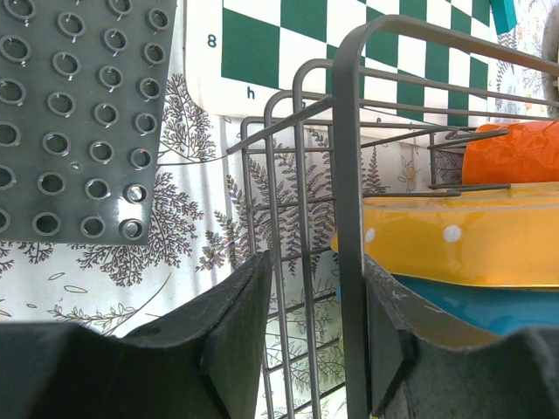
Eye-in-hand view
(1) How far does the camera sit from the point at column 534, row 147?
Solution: About 26.8 cm.
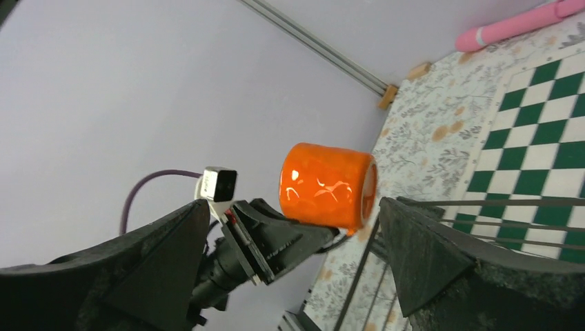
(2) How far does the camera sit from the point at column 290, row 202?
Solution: About 30.7 cm.
